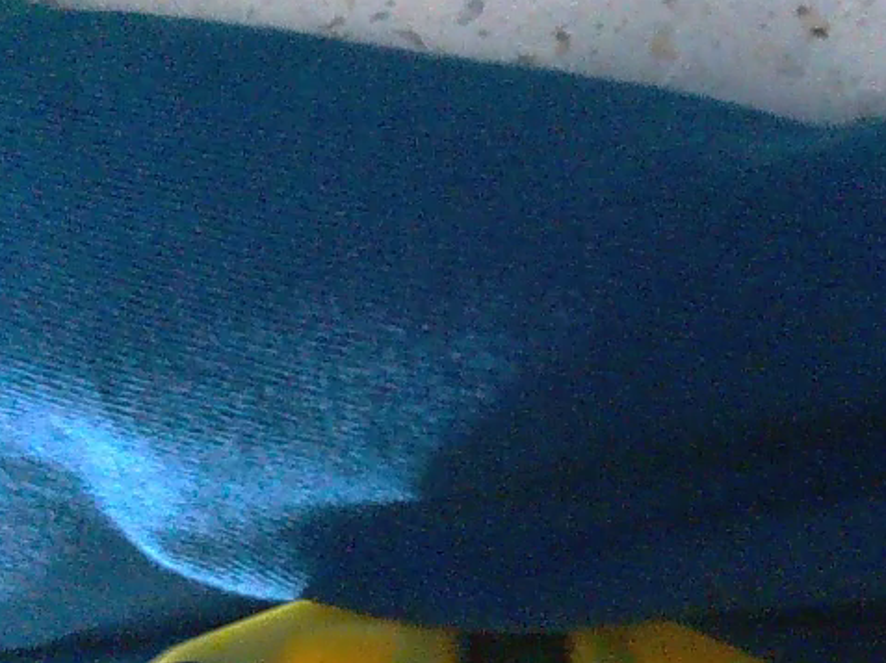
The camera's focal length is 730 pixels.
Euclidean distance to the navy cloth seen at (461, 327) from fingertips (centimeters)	4
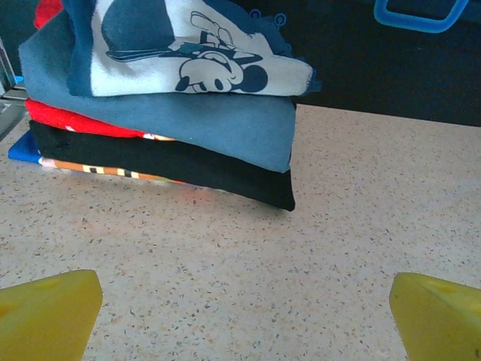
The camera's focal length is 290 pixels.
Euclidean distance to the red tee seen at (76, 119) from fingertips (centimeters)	23
